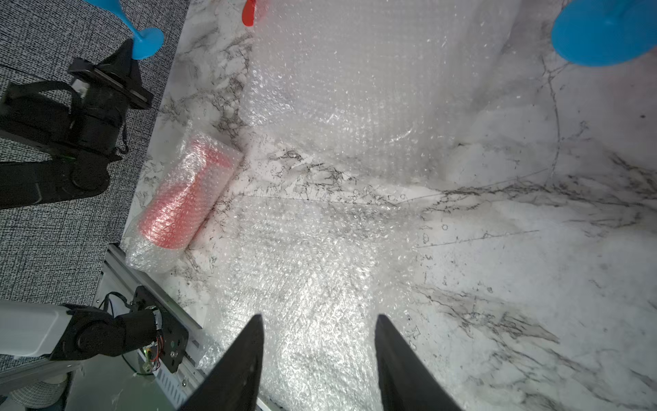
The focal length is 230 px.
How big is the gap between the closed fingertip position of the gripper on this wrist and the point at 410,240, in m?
0.20

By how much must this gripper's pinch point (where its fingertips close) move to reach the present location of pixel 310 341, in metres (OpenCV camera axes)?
(-0.014, 0.123, 0.207)

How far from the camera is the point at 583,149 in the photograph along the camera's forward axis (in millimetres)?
205

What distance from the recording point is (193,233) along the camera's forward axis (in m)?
0.43

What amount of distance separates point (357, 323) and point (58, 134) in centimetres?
48.2

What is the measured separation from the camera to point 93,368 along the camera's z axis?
567 millimetres

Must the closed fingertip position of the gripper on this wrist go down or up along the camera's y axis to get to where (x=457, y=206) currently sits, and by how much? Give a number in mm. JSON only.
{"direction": "up", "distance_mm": 44}

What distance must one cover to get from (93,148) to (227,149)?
0.669 ft

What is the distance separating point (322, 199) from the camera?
32.6 centimetres

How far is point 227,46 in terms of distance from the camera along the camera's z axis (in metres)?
0.50

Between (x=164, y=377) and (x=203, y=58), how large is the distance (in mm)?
633

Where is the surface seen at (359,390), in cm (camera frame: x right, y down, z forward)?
(4.5, 20.3, 26.3)

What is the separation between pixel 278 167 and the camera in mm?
376

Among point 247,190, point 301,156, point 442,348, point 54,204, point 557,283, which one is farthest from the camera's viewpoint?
point 54,204

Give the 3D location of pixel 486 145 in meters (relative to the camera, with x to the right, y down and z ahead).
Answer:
(0.174, -0.053, 0.240)

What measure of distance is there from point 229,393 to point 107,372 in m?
0.74

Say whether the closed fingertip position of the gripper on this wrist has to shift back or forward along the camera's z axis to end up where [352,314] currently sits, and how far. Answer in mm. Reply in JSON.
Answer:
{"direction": "forward", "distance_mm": 185}

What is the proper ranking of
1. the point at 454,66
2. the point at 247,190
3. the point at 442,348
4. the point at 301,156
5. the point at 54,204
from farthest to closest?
the point at 54,204 → the point at 247,190 → the point at 301,156 → the point at 454,66 → the point at 442,348

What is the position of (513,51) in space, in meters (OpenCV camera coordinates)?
(0.204, -0.145, 0.241)

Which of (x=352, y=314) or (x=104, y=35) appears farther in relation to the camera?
(x=104, y=35)

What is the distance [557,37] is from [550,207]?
0.515ft

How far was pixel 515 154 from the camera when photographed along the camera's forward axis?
22.7 centimetres

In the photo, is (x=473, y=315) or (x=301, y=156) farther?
(x=301, y=156)

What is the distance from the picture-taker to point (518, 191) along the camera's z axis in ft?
0.73

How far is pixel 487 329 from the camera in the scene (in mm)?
218

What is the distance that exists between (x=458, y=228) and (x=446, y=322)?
0.09 meters

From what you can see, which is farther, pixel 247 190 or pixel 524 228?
pixel 247 190
